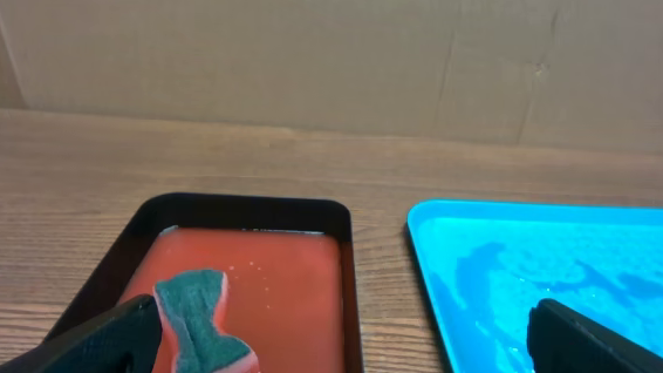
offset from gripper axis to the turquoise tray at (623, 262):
Right 28.3 centimetres, then down 16.9 centimetres
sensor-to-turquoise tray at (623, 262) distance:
38.2 centimetres
